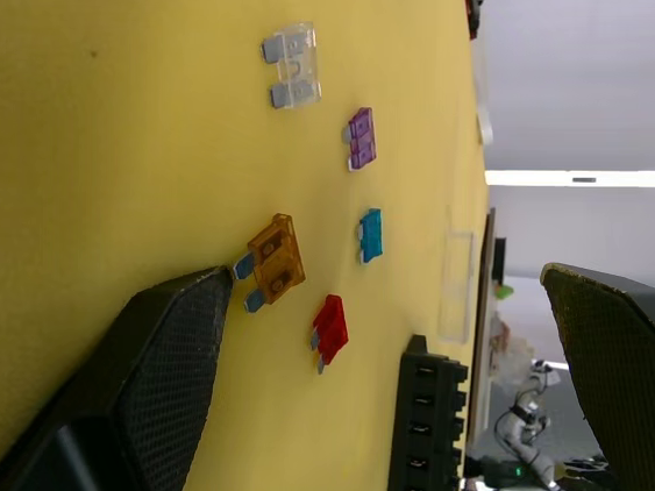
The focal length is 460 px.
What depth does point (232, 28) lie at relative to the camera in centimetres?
9.2

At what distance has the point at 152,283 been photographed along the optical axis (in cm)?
7.6

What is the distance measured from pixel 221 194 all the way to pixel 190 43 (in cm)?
2.9

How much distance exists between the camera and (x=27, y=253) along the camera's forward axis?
58mm

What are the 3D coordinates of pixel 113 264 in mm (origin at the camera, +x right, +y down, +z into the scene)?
(-33, 3, 70)

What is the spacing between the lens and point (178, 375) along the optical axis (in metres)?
0.069

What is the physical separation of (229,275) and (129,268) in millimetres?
24

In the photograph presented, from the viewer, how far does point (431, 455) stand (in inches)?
9.35

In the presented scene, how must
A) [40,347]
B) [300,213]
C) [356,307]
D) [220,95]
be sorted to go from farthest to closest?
[356,307] → [300,213] → [220,95] → [40,347]

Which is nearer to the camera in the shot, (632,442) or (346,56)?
(632,442)

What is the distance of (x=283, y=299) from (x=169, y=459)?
0.056m

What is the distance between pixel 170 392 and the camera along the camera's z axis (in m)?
0.066

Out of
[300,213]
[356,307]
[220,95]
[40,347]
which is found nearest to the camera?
[40,347]

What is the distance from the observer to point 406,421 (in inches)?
9.53

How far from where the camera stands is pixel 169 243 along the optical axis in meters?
0.081

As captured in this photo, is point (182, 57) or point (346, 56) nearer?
point (182, 57)

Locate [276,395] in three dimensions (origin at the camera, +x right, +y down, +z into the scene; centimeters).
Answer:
(-1.4, 3.9, 11.8)

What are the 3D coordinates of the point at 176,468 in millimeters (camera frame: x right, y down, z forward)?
(-23, 34, 69)

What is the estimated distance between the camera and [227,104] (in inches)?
3.66

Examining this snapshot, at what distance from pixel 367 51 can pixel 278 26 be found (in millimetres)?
70

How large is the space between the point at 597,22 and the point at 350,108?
1.045m

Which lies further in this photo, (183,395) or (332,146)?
(332,146)

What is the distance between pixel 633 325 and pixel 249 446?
0.270ft
